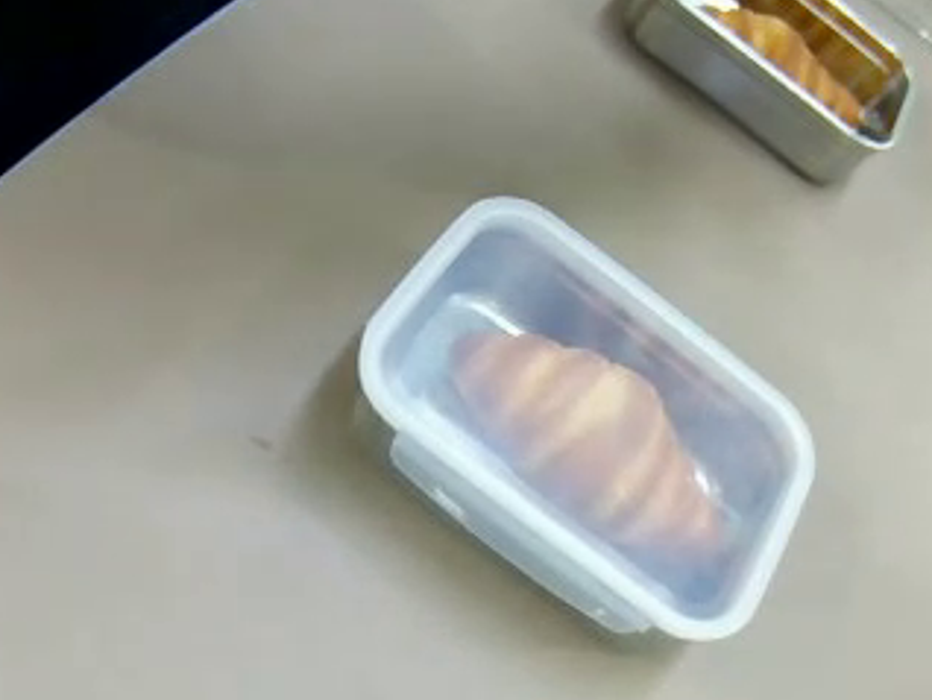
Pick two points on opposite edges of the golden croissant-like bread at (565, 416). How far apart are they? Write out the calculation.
Real size ≈ 13.9 cm
Edges: (459, 343), (719, 522)
Size in the image = √((719 − 459)² + (522 − 343)²) = 316 px
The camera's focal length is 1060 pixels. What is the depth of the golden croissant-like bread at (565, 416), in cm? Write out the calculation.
Distance = focal length × real size ÷ size in the image = 1060 × 13.9 ÷ 316 = 46.6 cm
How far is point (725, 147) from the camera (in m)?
0.595
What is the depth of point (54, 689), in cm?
37.8
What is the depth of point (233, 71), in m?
0.505
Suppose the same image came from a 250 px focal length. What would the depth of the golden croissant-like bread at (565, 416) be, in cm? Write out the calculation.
Distance = focal length × real size ÷ size in the image = 250 × 13.9 ÷ 316 = 11.0 cm
